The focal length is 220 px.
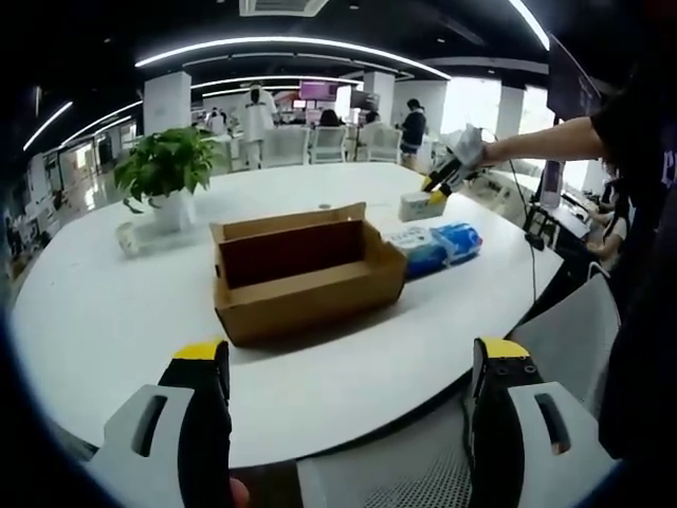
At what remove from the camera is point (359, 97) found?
131.63 inches

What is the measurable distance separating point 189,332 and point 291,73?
7.100 metres

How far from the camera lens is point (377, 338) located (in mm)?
321

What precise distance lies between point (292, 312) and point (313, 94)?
136.61 inches

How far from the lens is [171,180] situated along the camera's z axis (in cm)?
42.6

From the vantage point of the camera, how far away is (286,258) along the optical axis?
16.25 inches

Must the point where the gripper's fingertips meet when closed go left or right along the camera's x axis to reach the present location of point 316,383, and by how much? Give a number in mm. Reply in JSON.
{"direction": "left", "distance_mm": 39}

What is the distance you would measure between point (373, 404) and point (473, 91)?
20.253 feet

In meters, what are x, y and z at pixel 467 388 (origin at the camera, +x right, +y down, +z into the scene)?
(0.189, 0.229, 0.263)

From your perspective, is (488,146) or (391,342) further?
(488,146)

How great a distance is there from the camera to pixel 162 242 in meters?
0.474

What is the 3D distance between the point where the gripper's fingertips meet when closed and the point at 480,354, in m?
0.077

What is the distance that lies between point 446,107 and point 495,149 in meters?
5.921

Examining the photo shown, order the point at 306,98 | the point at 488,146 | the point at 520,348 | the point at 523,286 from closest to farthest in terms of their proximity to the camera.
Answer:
the point at 520,348 < the point at 488,146 < the point at 523,286 < the point at 306,98

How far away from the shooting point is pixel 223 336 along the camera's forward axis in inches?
11.44

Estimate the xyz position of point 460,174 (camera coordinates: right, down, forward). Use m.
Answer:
(0.235, -0.146, 0.410)

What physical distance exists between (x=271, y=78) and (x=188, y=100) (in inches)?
101.66

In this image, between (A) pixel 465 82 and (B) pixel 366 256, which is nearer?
(B) pixel 366 256

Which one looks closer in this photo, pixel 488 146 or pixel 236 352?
pixel 236 352

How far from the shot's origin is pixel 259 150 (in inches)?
80.17

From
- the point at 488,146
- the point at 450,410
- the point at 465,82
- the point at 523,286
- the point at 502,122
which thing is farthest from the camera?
the point at 465,82

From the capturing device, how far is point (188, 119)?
3.491 m

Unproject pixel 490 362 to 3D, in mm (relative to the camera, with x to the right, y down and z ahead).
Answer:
(62, 51, 73)

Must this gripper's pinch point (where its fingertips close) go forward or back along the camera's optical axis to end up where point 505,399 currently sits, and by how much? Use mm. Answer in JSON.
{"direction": "back", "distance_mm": 75}

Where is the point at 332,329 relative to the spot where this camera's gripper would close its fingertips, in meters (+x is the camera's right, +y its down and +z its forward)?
(-0.021, 0.082, 0.205)

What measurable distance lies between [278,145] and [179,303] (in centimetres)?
202.4

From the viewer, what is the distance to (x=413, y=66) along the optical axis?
4372 mm
